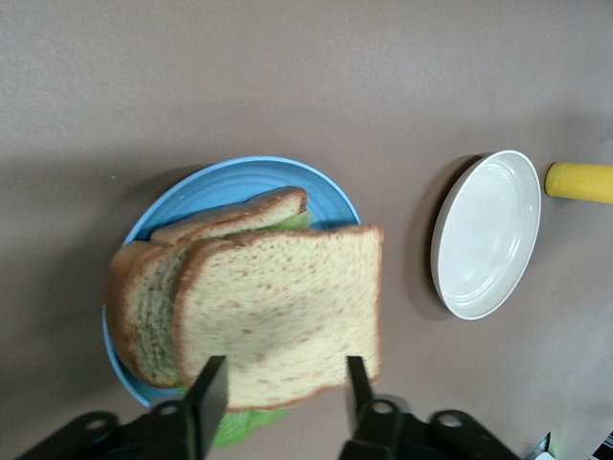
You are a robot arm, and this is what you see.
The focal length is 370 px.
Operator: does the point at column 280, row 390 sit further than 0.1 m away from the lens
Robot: yes
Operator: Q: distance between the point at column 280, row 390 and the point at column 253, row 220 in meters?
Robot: 0.109
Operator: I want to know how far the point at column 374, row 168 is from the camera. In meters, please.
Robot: 0.331
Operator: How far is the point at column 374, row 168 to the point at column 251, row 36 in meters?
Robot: 0.148
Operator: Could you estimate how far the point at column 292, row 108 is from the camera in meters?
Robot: 0.274
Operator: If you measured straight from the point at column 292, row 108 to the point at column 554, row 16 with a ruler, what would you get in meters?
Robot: 0.376
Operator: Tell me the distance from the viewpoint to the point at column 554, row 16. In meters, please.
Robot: 0.433
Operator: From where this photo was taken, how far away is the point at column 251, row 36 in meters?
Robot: 0.245
